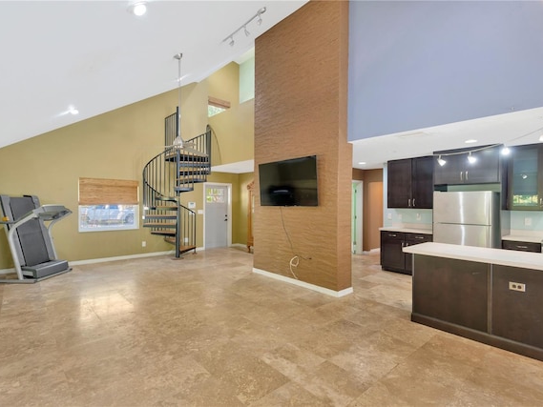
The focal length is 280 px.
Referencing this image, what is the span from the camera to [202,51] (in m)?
4.51

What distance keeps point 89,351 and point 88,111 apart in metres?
3.95

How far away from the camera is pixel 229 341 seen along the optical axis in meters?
2.79

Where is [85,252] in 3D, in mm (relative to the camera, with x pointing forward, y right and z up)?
(6205, -4144, -1085)

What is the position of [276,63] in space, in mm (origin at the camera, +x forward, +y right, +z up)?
(5017, 85, 2515)

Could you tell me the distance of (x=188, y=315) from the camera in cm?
346

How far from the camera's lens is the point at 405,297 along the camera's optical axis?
409 centimetres

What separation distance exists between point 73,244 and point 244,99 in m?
6.59

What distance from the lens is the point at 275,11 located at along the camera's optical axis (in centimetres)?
459

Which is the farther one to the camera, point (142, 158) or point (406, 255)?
point (142, 158)

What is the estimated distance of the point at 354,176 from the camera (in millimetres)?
7375

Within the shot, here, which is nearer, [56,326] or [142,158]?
[56,326]

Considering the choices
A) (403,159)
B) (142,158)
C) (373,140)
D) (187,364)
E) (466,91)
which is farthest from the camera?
(142,158)

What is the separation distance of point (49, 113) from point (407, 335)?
5.43 metres

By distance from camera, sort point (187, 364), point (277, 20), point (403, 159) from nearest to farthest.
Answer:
point (187, 364), point (277, 20), point (403, 159)

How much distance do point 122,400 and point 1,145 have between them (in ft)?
17.9

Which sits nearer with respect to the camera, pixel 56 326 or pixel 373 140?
pixel 56 326

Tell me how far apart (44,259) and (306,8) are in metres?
6.54

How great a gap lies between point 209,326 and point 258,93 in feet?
13.6

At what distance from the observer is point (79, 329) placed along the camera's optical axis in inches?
120

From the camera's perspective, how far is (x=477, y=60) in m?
3.06

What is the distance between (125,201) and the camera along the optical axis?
6.67 metres

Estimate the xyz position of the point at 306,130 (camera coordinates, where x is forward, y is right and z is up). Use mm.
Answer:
(4480, 564, 1175)
